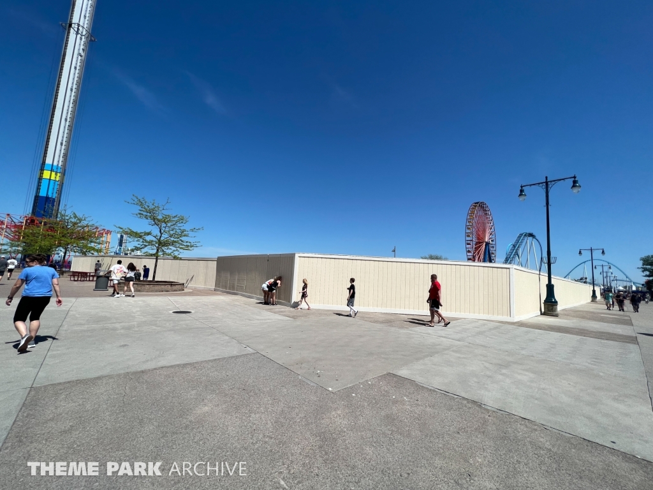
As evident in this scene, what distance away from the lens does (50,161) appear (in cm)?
4609

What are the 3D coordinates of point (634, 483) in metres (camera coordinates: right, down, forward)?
(2.46, 1.91, 2.27)

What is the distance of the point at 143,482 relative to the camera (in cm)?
206

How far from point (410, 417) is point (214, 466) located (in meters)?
2.06

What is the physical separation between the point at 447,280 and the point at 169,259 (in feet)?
76.9

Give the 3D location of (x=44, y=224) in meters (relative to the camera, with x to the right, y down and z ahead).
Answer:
(-33.72, -2.48, 33.84)

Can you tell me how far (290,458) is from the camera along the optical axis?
240 cm

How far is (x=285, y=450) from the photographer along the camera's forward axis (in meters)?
2.50

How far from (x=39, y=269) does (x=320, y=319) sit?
22.9ft

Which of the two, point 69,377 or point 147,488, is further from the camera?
point 69,377

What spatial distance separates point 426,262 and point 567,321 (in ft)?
23.7

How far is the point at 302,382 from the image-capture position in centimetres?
406

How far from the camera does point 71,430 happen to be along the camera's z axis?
265 centimetres

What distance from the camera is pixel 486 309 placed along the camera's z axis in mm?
11750

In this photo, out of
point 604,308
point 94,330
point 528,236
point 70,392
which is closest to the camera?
point 70,392

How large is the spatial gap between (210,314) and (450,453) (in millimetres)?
8649

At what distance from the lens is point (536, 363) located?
545cm

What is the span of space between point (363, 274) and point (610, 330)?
30.3 ft

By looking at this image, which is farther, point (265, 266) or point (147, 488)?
point (265, 266)

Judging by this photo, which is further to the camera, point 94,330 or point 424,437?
point 94,330

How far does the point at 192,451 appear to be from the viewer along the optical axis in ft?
7.97

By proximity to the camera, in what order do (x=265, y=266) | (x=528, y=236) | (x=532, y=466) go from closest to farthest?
(x=532, y=466), (x=265, y=266), (x=528, y=236)

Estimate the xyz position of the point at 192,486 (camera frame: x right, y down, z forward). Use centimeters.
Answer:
(-96, 174, 204)
